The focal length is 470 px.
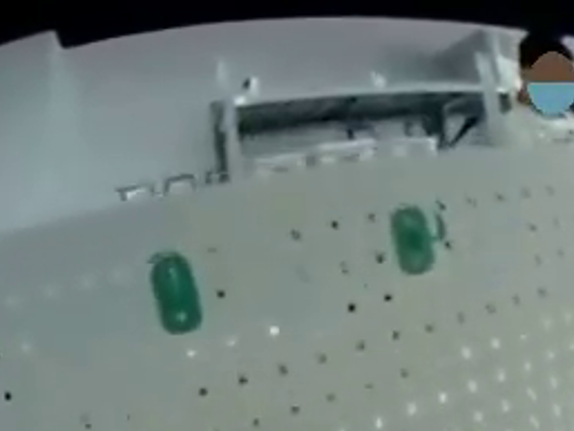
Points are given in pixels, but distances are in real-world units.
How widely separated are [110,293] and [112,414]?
0.230 feet

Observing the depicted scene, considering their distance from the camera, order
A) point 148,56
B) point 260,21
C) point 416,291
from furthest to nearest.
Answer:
point 260,21, point 148,56, point 416,291

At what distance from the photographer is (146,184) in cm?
270.4

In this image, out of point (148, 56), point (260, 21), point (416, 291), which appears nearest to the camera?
point (416, 291)

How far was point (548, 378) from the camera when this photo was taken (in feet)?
1.032

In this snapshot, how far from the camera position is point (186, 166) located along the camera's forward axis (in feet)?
9.112

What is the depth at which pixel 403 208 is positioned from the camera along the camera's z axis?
0.305 metres

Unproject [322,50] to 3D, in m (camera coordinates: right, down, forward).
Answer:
(0.177, -1.087, 3.032)

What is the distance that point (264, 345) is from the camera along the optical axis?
0.914 feet

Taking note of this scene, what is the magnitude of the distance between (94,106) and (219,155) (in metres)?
0.859

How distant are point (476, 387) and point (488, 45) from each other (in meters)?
2.854

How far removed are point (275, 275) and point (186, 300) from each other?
56mm

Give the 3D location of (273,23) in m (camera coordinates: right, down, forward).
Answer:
(-0.164, -1.248, 2.979)

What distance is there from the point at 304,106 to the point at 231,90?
17.36 inches

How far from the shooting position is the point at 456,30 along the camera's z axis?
3.287m

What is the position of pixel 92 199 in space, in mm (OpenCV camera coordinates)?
(-1148, -116, 2606)

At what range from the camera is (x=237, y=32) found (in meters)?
2.925

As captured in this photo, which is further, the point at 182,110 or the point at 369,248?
the point at 182,110

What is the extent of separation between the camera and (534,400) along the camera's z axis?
0.311 meters

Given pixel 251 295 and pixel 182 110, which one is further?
pixel 182 110

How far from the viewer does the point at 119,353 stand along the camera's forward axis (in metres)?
0.262

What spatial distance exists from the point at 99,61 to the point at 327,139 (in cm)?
155.9

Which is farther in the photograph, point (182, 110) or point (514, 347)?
point (182, 110)
